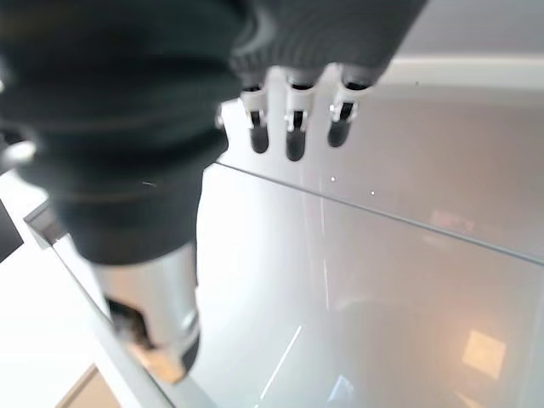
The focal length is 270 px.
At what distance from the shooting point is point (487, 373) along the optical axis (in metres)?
0.237

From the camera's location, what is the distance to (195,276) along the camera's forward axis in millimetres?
80

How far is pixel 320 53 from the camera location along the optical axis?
72 millimetres

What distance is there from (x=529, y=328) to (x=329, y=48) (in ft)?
1.063

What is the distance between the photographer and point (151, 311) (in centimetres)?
7.2

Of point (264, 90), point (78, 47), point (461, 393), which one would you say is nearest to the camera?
point (78, 47)

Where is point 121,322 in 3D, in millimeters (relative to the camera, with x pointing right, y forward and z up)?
(-37, 73, -29)

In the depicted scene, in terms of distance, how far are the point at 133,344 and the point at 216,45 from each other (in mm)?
79

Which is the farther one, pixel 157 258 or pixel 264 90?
pixel 264 90

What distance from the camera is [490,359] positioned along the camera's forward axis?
0.791ft

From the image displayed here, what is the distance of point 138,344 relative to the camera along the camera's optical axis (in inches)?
3.01

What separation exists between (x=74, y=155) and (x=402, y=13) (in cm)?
8.1

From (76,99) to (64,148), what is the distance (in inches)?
0.40

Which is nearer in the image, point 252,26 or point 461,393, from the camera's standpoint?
point 252,26

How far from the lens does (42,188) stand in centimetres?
5.3

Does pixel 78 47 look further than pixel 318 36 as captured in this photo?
No

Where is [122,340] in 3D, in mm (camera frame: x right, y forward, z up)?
(-39, 77, -35)

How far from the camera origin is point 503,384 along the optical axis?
8.89 inches

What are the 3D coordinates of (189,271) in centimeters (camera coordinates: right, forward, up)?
(-2.0, 7.6, -1.5)

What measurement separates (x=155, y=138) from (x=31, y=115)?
2.0cm

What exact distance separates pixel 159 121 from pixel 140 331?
2.24 inches

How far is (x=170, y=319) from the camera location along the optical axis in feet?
0.250

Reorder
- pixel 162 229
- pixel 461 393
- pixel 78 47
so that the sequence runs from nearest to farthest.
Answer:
pixel 78 47 < pixel 162 229 < pixel 461 393
